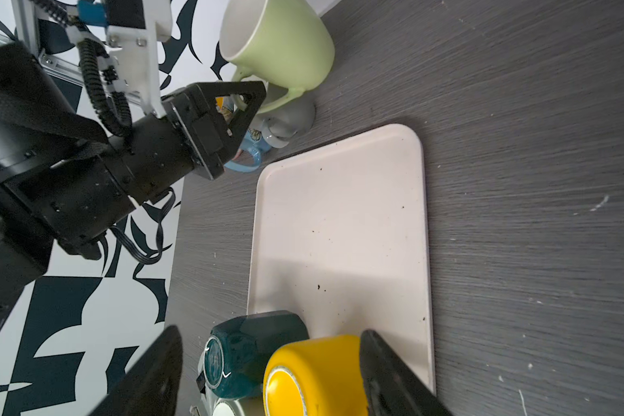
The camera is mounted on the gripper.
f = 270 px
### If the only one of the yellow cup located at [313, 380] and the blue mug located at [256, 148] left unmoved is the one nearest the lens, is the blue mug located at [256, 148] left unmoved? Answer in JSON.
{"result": "no"}

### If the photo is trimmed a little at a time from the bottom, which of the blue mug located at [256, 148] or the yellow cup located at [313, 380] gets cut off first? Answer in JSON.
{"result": "the yellow cup"}

